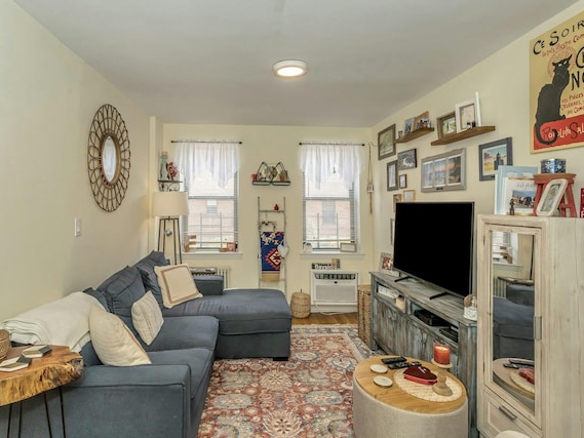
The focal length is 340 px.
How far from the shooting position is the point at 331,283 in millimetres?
4670

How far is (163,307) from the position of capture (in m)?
3.26

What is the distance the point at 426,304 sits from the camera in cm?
251

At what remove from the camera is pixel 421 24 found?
2047 mm

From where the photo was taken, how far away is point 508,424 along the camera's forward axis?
1.72 metres

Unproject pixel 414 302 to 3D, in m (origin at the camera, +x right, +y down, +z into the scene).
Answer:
(0.96, 0.65, 2.67)

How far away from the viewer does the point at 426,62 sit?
8.53 feet

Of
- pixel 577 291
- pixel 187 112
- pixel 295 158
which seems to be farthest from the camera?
pixel 295 158

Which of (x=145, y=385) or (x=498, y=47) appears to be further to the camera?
(x=498, y=47)

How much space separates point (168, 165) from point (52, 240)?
2344mm

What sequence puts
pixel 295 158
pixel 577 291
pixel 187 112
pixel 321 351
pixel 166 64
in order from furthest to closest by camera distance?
1. pixel 295 158
2. pixel 187 112
3. pixel 321 351
4. pixel 166 64
5. pixel 577 291

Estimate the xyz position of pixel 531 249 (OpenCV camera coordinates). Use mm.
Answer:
(1105, 142, 1575)

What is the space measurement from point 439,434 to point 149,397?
1.43m

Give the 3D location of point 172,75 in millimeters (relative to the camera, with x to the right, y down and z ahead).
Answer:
(-990, -1195, 2848)

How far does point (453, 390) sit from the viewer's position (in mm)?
1875

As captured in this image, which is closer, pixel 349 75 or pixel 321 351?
pixel 349 75

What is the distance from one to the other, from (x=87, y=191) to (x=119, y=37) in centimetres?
118

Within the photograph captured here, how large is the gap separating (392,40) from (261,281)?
338cm

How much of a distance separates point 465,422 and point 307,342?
2020 mm

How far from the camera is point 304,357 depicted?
325cm

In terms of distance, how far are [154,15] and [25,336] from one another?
183 centimetres

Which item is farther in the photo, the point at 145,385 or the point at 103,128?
the point at 103,128

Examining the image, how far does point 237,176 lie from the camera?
15.4 feet
